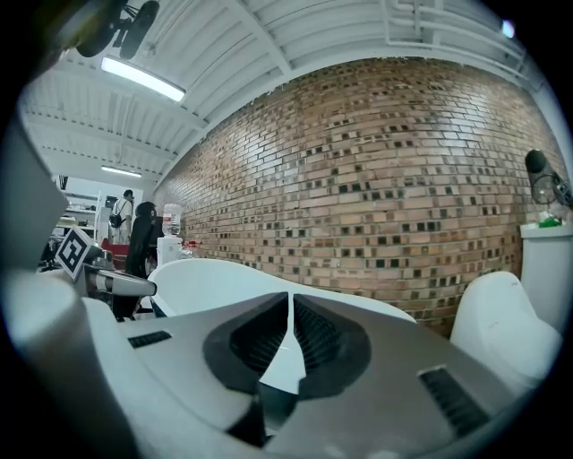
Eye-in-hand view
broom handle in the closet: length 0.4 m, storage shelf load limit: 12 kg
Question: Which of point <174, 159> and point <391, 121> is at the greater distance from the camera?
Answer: Point <174, 159>.

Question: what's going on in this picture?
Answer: a fisheye view over a gripper shows a white curved surface in front of a brick wall, with a couple of people standing in the background on the left.

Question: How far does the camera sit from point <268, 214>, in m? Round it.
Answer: 1.01 meters.

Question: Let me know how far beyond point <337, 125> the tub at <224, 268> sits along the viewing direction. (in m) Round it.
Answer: 0.25 meters.

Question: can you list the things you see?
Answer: gripper, brick wall, white chair, people, ceiling lights, fan, black and white marker

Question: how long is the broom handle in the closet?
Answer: 0.4 m

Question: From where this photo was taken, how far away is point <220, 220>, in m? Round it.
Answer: 1.33 meters.

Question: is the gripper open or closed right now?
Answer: looks open, with a narrow gap

